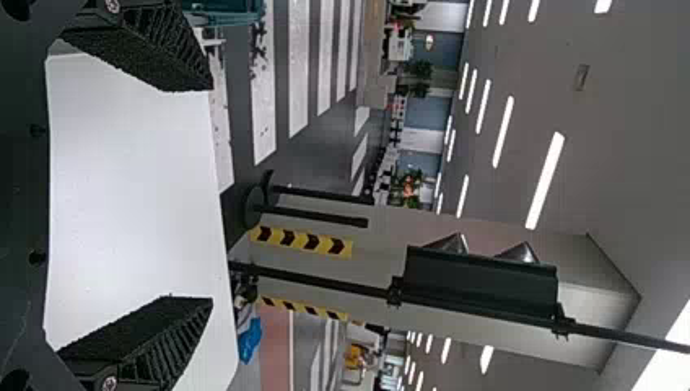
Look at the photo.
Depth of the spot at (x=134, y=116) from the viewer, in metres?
That's 0.46 meters.
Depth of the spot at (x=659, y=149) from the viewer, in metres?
That's 2.28 meters.
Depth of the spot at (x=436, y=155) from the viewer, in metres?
That's 14.60 meters.
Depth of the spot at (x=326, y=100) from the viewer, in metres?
That's 4.36 meters.
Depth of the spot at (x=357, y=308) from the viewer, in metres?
That's 2.77 meters.
